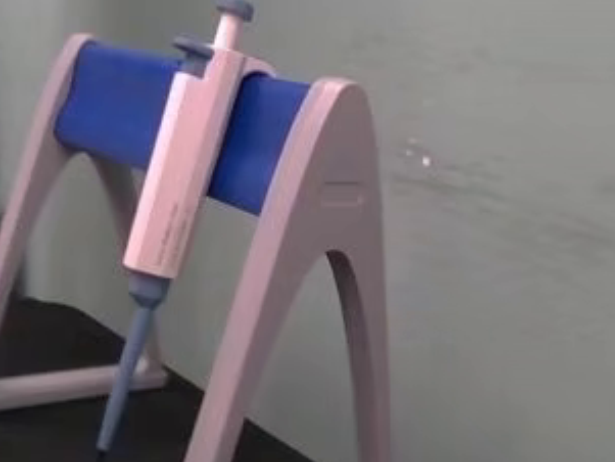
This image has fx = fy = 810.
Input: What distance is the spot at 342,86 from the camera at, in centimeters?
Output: Looks like 37.7 cm.
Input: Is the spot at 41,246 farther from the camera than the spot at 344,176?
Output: Yes.
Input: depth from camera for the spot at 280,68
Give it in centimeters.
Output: About 100.6 cm.
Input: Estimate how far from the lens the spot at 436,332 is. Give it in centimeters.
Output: I'd estimate 82.5 cm.
